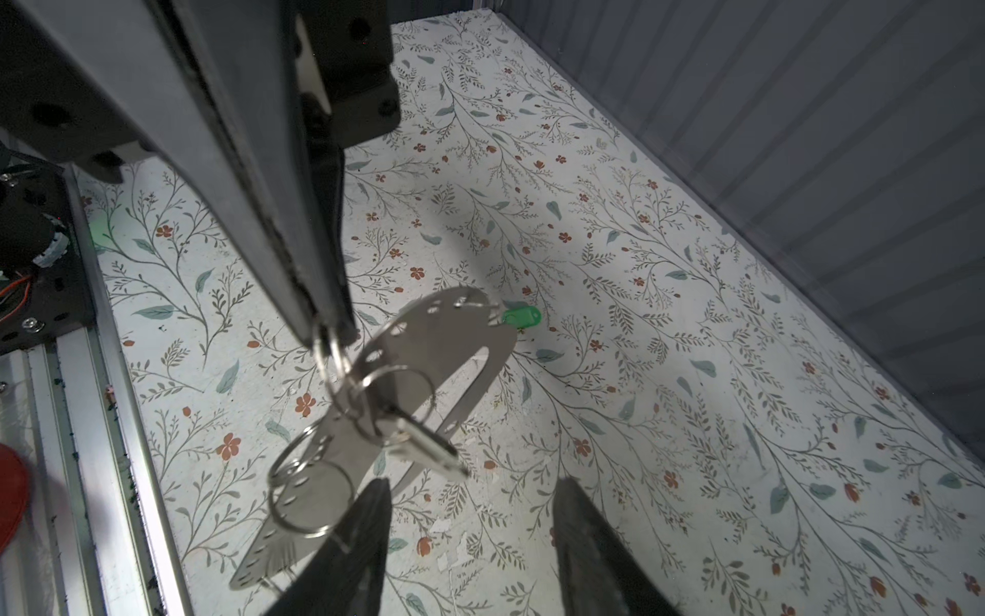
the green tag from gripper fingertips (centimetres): 30.4
